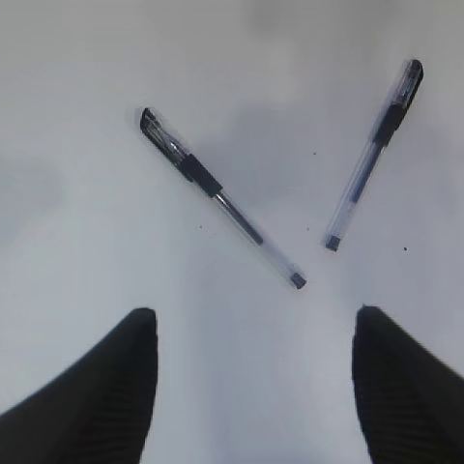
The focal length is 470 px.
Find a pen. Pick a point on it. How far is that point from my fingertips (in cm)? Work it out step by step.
Where the fingertips would meet: at (256, 341), depth ≈ 12.0 cm
Pen: at (188, 164), depth ≈ 30.0 cm
Ahead = object depth − fingertip depth = 30.0 − 12.0 = 18.0 cm
Right of the fingertips ≈ -4.0 cm
Down from the fingertips ≈ -6.4 cm
Straight-line distance = √(ahead² + right² + down²) = √(18.0² + (-4.0)² + (-6.4)²) = 19.5 cm
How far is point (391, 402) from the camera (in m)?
0.093
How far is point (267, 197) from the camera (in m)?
0.316
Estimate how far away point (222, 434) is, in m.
0.300
